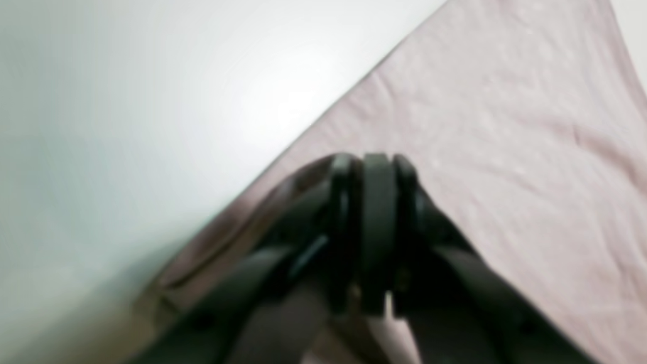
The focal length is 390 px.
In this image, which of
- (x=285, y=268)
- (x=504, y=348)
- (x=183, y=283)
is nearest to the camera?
(x=504, y=348)

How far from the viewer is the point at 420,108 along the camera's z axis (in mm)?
220

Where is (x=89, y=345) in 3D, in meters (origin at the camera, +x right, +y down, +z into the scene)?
(-0.086, 0.061, 0.150)

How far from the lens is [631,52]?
1.051ft

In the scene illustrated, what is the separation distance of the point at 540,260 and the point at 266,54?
0.215 meters

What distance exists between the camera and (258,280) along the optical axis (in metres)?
0.074

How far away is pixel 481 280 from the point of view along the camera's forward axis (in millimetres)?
70

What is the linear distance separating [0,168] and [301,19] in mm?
139

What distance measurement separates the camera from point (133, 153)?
0.544ft

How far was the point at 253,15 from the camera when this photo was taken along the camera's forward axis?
0.192 meters

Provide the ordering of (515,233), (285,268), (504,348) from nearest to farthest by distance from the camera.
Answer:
1. (504,348)
2. (285,268)
3. (515,233)

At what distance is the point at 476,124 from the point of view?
23.5 centimetres

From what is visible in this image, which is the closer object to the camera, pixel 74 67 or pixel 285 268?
pixel 285 268

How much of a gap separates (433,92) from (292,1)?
3.59 inches

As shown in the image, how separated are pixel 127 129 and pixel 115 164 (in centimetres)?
1.5

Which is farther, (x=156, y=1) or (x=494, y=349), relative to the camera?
(x=156, y=1)

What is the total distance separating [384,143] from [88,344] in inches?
6.15

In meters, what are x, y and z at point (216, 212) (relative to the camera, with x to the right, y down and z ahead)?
(-0.046, 0.014, 0.173)

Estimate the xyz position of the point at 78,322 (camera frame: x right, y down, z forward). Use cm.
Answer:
(-9.0, 5.2, 15.0)

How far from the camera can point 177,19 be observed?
180mm

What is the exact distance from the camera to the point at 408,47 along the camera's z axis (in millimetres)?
222

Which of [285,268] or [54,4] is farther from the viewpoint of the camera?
[54,4]

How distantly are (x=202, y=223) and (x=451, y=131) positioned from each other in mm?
147
